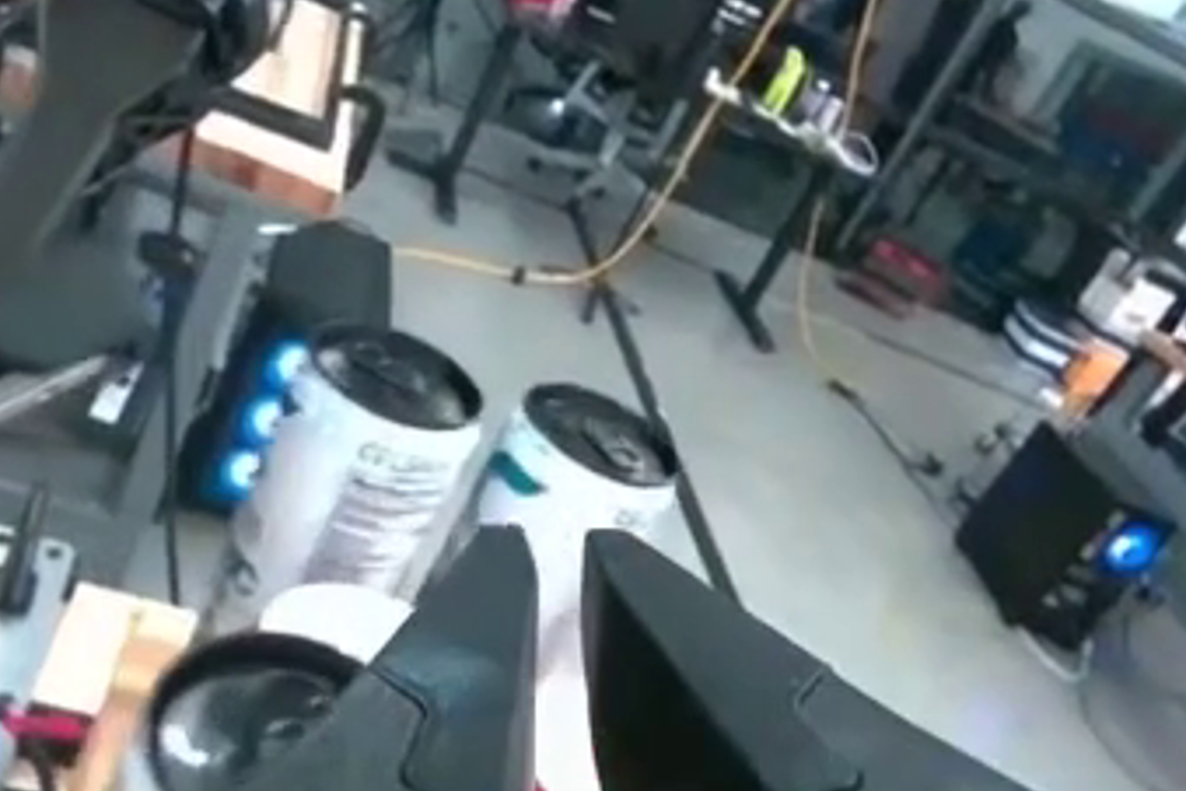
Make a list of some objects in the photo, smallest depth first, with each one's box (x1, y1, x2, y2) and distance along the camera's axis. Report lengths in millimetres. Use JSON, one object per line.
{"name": "white aluminum can", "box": [206, 326, 483, 634], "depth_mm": 312}
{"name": "white aluminum can", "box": [465, 385, 679, 672], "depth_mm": 337}
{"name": "black computer tower", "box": [178, 224, 392, 514], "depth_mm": 1990}
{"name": "black computer tower", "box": [955, 424, 1172, 651], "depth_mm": 3177}
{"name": "red object", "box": [840, 238, 948, 315], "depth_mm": 5304}

